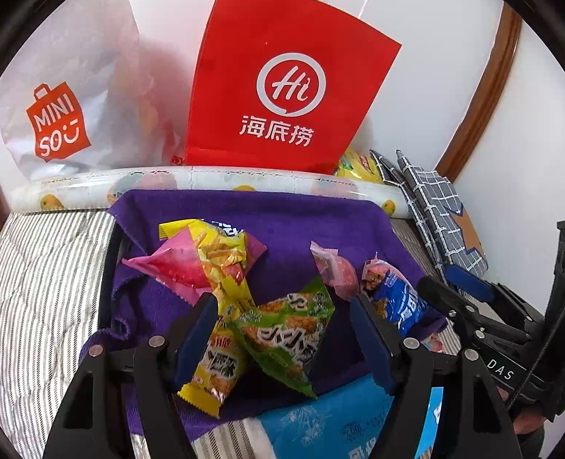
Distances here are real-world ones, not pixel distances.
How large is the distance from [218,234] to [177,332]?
0.09 metres

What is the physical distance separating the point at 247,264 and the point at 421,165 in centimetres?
62.0

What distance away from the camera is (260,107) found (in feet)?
0.80

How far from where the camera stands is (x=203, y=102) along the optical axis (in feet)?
0.72

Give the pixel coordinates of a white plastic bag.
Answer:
(67,99)

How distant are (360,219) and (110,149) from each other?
340 millimetres

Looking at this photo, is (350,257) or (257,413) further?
(350,257)

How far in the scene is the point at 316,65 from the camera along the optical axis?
21.2 centimetres

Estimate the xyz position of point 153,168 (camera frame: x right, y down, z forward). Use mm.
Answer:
(-142, -68, 213)

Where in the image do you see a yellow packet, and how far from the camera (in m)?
(217, 370), 0.100 m

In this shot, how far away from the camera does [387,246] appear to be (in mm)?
284

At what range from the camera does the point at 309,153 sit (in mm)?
305

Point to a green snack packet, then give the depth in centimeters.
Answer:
(287, 337), 11.7 centimeters

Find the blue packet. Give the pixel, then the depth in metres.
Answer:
(401, 300), 0.161 metres

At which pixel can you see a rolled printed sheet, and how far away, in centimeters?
[206,180], 23.1 centimeters

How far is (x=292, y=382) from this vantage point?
0.11 metres

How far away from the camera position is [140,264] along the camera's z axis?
0.13 metres

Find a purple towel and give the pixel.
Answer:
[280, 220]

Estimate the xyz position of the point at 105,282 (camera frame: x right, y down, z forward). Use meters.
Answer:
(-0.134, 0.038, 0.128)

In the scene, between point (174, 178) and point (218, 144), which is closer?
point (174, 178)

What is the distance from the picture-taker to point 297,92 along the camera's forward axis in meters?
0.24

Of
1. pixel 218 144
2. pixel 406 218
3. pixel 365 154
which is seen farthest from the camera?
pixel 365 154

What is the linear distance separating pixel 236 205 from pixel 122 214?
12.4cm
